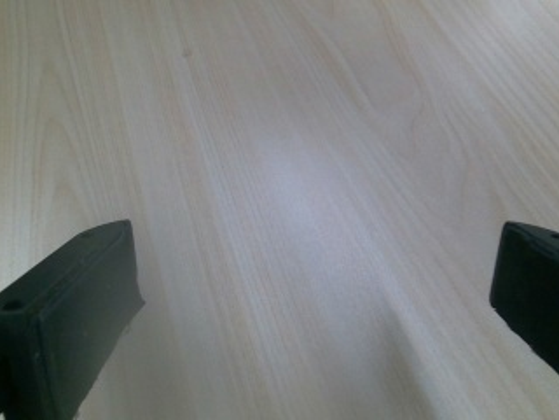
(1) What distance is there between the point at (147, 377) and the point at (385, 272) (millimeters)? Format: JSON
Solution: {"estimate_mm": 102}
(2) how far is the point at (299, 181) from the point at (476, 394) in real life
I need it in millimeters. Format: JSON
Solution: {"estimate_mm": 108}
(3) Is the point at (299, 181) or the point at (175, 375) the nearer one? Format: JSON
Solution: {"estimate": "point at (175, 375)"}
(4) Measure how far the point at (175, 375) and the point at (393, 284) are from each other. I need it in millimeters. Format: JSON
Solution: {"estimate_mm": 92}
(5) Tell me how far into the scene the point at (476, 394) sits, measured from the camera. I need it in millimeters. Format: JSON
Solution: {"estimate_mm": 135}
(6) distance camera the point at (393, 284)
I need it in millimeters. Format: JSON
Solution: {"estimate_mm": 153}
